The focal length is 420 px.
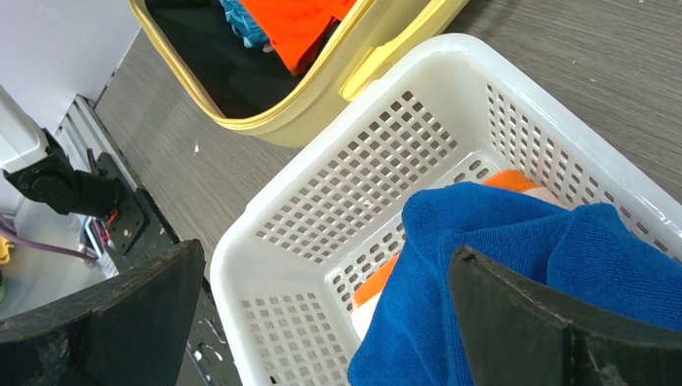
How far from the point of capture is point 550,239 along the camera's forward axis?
203 mm

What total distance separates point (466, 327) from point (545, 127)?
145mm

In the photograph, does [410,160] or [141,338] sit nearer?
[141,338]

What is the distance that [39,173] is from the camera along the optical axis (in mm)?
515

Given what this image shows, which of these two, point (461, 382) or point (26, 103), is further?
point (26, 103)

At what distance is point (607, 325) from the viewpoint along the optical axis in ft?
0.254

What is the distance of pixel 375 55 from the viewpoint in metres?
0.325

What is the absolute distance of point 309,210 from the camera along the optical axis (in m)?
0.340

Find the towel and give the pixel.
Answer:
(509,256)

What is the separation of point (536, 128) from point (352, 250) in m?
0.197

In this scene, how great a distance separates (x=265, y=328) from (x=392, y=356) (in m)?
0.104

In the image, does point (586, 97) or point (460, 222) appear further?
point (586, 97)

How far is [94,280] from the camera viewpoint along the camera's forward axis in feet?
2.032

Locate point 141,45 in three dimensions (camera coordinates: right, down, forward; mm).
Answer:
(-344, -255, 723)

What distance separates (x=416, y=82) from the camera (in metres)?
0.287

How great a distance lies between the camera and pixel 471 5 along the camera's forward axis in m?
0.388

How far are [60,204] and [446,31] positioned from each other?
1.716ft

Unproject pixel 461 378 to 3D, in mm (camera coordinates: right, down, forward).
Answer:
(65, 100, 225)

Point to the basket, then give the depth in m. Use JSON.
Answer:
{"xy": [314, 149], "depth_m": 0.308}

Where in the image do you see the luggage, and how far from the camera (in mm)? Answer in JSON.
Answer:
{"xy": [382, 52], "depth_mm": 323}
